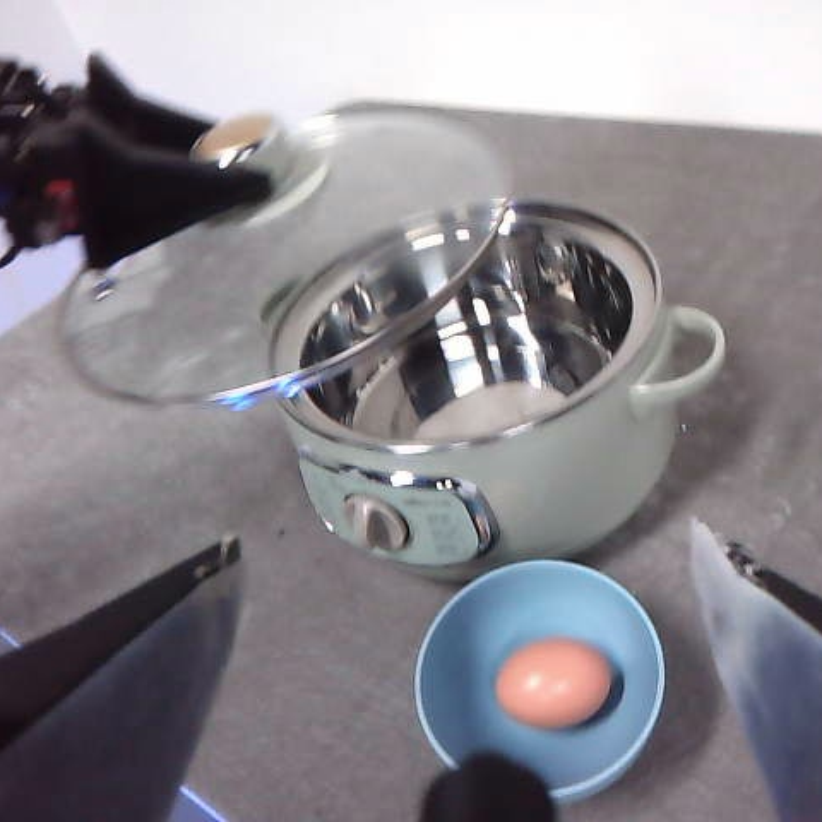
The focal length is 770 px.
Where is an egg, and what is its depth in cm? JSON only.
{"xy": [555, 682], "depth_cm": 38.3}
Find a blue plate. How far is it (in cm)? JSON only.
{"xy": [449, 658], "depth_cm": 40.2}
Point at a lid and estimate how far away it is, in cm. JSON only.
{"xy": [208, 293], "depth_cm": 43.9}
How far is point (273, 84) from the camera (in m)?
1.13
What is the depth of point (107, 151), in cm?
35.5
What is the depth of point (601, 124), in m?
0.88
